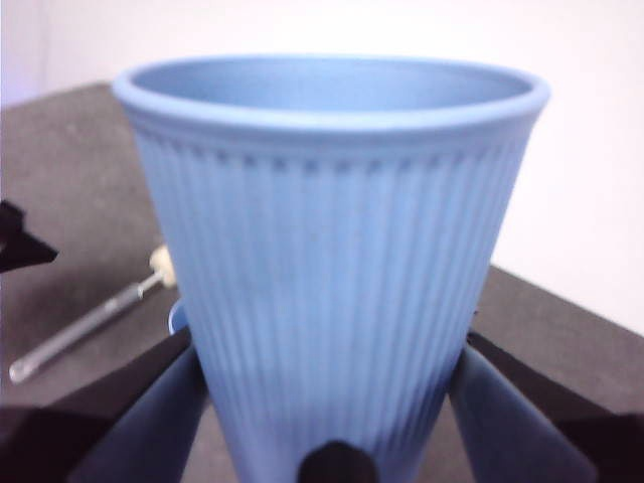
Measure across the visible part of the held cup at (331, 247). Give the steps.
Physical size ≈ 8.9 cm
Opposite edges: (331, 57), (331, 440)
Apparent size = 440 − 57 = 383 px
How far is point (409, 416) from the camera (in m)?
0.094
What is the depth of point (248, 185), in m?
0.060
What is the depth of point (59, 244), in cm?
64.0
